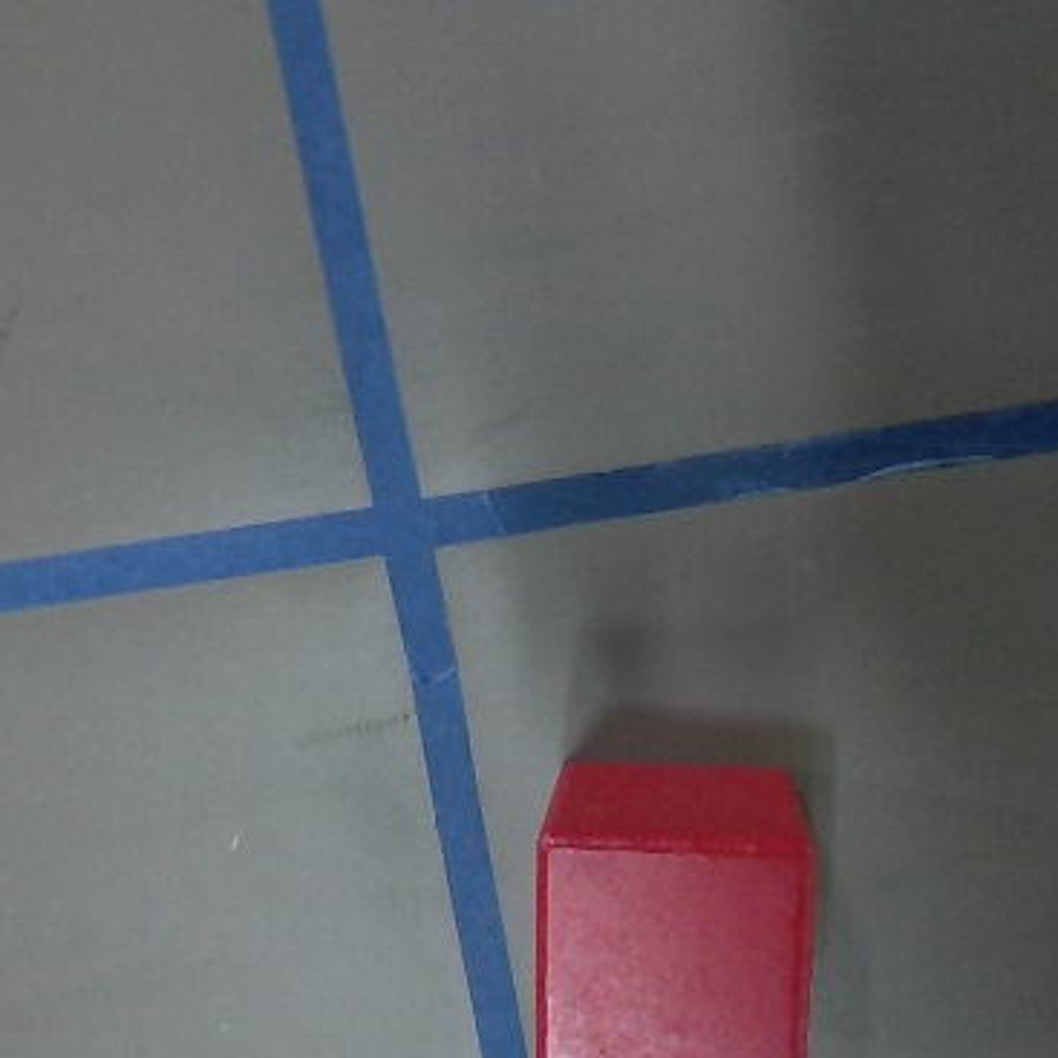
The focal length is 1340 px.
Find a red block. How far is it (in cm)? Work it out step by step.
Pixel: (678, 866)
Opposite edges: (540, 924), (811, 933)
Size in the image = √((811 − 540)² + (933 − 924)²) = 271 px
Physical size ≈ 4.8 cm
Depth = focal length × physical size / size in the image = 1340 × 4.8 / 271 = 23.7 cm
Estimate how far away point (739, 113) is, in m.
0.25
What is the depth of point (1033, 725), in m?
0.28
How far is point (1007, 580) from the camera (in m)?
0.27
